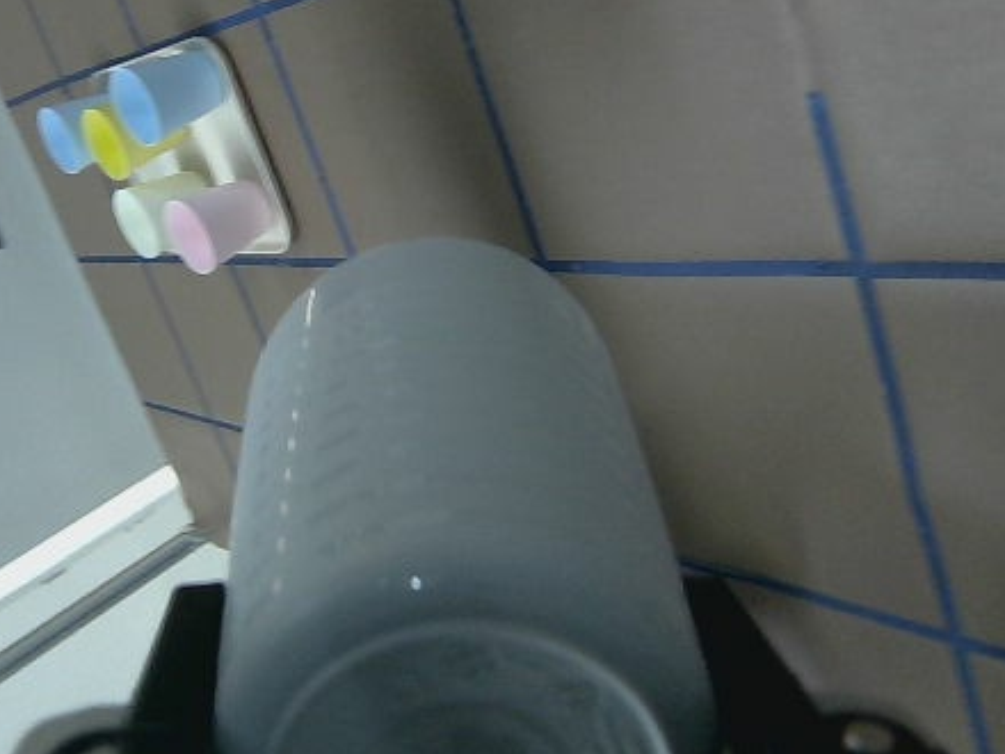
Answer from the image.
- How far should the jaws open to grab the cup near 215,225 (centimetres)? Return JSON.
- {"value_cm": 6.5}
- Need to know how long the cup near 215,225 is before moving on. In centimetres, please. Return JSON.
- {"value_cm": 10.2}
